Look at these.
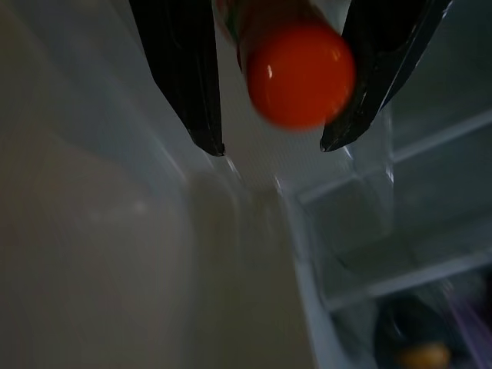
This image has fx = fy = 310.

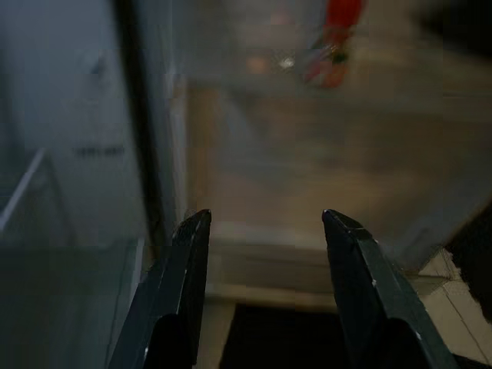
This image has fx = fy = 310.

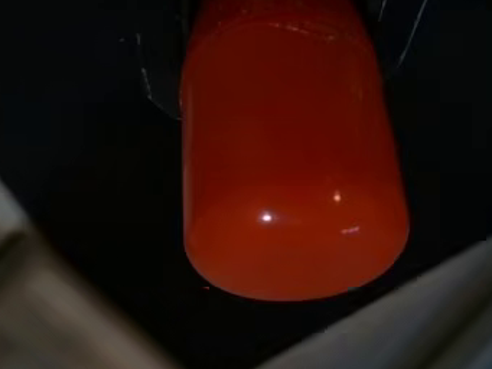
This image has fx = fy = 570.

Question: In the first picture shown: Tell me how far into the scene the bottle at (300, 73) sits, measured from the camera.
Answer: Approximately 6.4 cm

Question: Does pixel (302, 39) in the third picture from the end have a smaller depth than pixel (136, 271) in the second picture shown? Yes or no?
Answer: Yes

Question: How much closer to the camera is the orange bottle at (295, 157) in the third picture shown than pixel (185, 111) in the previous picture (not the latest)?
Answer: 29.4 cm

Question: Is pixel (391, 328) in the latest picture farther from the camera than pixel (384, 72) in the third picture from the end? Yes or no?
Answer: Yes

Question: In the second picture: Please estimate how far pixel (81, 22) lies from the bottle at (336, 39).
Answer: Approximately 24.6 cm

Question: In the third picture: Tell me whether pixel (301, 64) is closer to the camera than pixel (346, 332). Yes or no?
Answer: Yes

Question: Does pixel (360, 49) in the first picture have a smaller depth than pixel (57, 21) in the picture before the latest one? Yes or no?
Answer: Yes

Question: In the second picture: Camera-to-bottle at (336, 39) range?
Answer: Approximately 24.7 cm

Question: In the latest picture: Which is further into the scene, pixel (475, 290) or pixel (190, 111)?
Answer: Pixel (475, 290)

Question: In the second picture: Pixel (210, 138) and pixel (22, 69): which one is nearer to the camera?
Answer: Pixel (22, 69)

